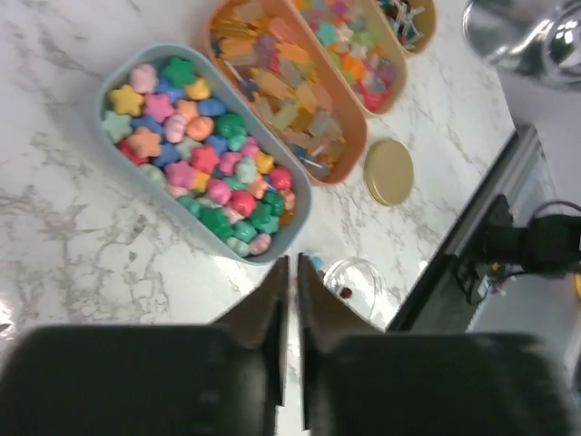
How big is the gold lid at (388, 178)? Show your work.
Physical size: about 8.1 cm
Opposite edges: (388, 140), (388, 204)
Size in the image = 204 - 140 = 64 px
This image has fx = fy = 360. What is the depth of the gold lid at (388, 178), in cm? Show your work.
Depth = focal length * physical size / size in the image = 360 * 8.1 / 64 = 45.6 cm
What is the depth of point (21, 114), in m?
0.240
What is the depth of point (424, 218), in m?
0.508
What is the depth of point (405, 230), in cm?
48.3
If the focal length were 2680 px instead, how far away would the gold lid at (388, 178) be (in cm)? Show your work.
Depth = focal length * physical size / size in the image = 2680 * 8.1 / 64 = 339.2 cm
